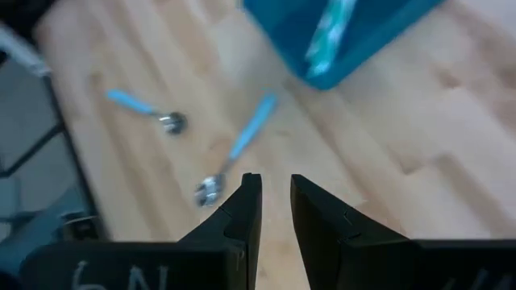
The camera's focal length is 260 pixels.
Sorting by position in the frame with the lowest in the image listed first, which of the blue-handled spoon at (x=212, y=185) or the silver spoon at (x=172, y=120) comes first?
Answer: The blue-handled spoon.
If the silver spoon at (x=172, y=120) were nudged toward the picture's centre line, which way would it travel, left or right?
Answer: Right.
